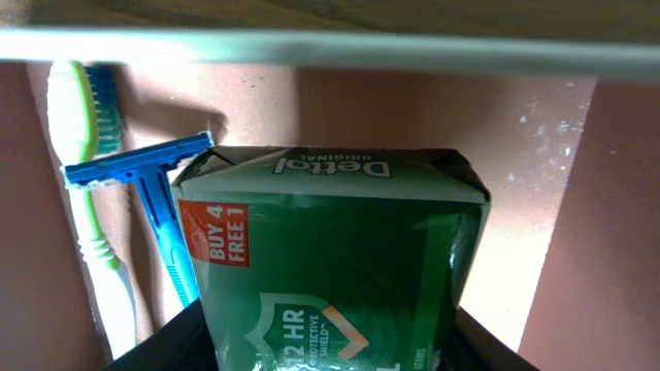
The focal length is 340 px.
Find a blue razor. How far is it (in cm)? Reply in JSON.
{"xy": [155, 196], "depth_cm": 10.1}
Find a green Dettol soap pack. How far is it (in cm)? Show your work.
Pixel: (330, 259)
Edge pixels: (191, 258), (472, 258)
Apparent size = 472 - 191 = 281 px
Real size: about 5.0 cm
Depth = focal length * real size / apparent size = 340 * 5.0 / 281 = 6.0 cm
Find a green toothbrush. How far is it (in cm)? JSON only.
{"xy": [88, 206], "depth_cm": 10.6}
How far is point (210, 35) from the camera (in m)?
0.11
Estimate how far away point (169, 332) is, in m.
0.06
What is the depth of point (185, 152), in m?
0.10
